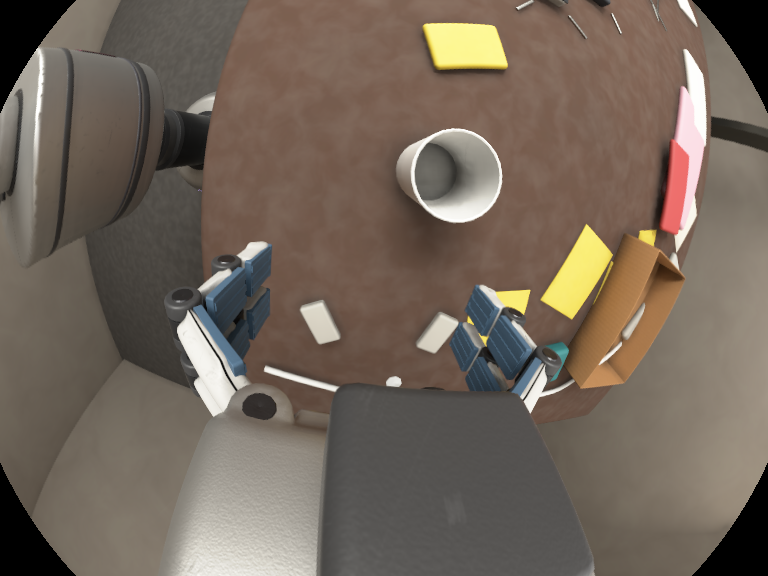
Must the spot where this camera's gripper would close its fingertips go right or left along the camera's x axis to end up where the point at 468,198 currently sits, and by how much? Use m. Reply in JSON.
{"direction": "right", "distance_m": 0.118}

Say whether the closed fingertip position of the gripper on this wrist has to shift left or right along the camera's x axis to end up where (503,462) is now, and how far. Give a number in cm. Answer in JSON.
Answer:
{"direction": "right", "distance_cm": 2.3}

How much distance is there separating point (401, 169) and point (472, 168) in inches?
3.78

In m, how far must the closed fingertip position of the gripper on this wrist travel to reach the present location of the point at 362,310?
0.330

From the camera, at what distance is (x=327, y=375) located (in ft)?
1.816

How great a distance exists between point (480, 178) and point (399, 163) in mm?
116

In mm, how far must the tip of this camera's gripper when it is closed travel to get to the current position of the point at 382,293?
312

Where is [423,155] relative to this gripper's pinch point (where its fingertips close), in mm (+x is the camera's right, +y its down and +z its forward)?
(69, -210, 201)

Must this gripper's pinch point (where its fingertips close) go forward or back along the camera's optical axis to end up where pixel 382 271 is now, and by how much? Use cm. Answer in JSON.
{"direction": "forward", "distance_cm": 29.2}

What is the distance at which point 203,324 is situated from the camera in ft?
0.207

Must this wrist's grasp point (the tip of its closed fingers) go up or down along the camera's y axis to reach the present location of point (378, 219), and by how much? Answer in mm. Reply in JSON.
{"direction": "up", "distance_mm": 117}

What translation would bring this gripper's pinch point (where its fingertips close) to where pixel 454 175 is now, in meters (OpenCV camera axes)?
(0.120, -0.186, 0.217)

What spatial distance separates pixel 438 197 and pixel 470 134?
0.169m

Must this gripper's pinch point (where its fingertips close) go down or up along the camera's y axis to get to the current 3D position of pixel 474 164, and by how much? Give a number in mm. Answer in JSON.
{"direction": "up", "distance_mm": 167}

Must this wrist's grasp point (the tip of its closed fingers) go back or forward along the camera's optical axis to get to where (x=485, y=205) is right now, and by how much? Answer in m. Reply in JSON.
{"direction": "forward", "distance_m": 0.106}

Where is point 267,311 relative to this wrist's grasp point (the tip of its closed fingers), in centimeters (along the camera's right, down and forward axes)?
(-6.2, 0.7, -0.6)

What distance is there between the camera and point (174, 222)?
1035mm

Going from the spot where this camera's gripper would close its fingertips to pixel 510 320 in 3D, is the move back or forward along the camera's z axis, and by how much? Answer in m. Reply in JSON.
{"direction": "back", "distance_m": 0.032}

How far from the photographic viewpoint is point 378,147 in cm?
34.6

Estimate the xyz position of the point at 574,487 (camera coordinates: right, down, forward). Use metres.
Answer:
(1.600, 1.675, 1.224)
